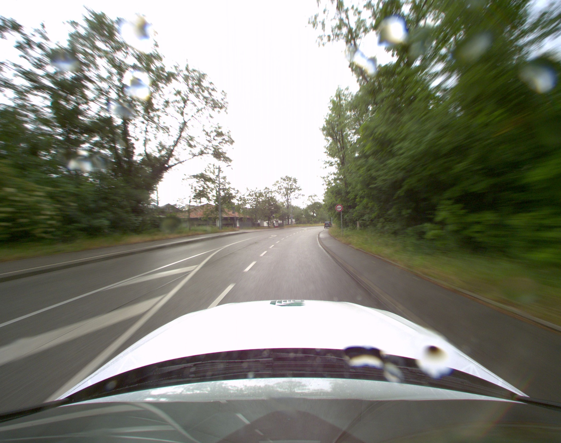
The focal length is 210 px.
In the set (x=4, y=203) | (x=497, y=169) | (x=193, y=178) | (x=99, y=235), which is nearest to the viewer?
(x=497, y=169)

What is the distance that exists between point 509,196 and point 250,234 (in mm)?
21171

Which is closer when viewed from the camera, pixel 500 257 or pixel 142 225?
pixel 500 257

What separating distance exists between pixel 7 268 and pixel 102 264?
230 centimetres

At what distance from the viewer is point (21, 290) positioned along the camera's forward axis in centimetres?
466

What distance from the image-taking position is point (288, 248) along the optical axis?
12137 millimetres

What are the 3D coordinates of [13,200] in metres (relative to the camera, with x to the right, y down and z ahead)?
(-10.93, -0.80, 8.46)

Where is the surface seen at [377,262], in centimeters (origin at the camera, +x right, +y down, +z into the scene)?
(304, 136, 686)

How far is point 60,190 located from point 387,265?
593 inches

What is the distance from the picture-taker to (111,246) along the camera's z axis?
38.9 feet

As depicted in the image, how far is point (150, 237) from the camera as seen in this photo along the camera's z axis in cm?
1536

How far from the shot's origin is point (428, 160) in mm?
6701

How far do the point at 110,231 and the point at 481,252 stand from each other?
20.1 metres

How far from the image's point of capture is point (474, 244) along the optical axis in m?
6.12

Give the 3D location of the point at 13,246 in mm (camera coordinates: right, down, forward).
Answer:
(-10988, 1033, 8515)

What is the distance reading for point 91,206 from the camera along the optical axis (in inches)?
524

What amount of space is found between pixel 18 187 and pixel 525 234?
16768mm

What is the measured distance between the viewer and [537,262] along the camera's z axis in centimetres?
369

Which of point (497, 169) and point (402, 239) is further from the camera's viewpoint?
point (402, 239)

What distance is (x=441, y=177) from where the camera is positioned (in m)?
5.97

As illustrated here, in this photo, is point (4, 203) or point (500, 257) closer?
point (500, 257)

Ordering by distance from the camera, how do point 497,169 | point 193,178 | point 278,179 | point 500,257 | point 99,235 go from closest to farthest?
point 500,257
point 497,169
point 99,235
point 193,178
point 278,179

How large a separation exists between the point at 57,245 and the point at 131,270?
20.7ft
